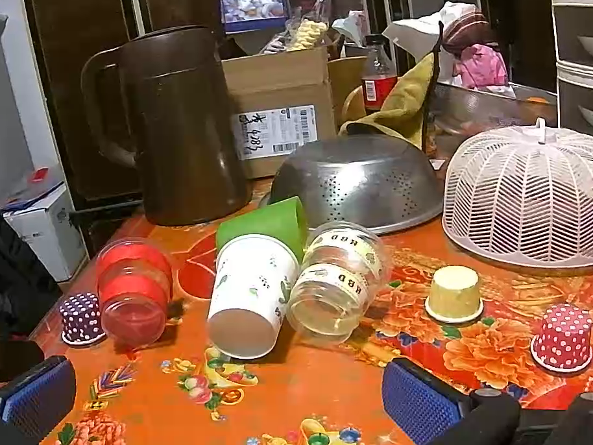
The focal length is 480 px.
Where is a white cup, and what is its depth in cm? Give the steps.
Position in the image: (255, 268)
Opposite edges: (228, 355), (267, 236)
Size in the image = √((267 - 228)² + (355 - 236)²) = 125 px
Real size ≈ 9.7 cm
Distance = focal length · real size / size in the image = 480 · 9.7 / 125 = 37.2 cm
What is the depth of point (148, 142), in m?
0.621
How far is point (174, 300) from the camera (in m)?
0.463
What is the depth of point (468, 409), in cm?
8.6
